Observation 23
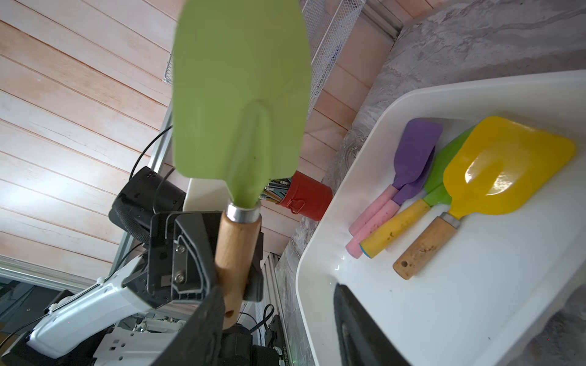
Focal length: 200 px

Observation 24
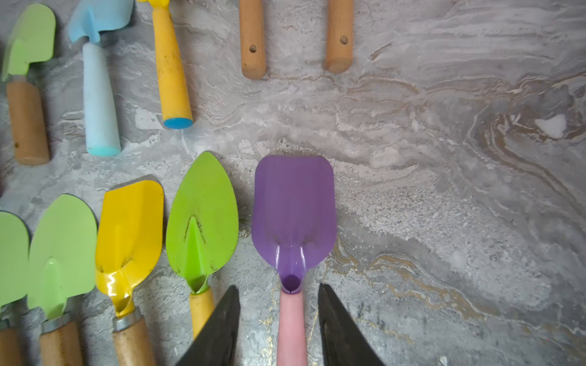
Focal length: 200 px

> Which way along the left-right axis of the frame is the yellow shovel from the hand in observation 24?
left
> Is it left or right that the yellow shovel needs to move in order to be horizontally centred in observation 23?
left
